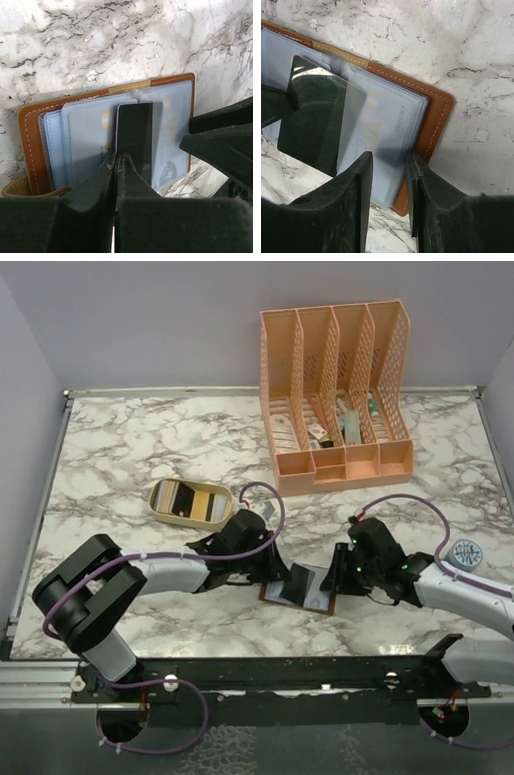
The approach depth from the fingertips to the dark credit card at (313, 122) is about 29 millimeters.
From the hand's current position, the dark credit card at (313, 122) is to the left.
